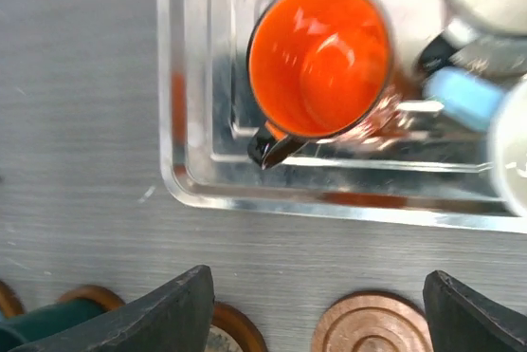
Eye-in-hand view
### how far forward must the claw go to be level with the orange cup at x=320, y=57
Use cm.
about 20.5 cm

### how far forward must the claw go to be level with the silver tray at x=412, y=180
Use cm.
about 14.7 cm

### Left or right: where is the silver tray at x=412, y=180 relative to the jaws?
right

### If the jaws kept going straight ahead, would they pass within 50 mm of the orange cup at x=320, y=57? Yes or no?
yes

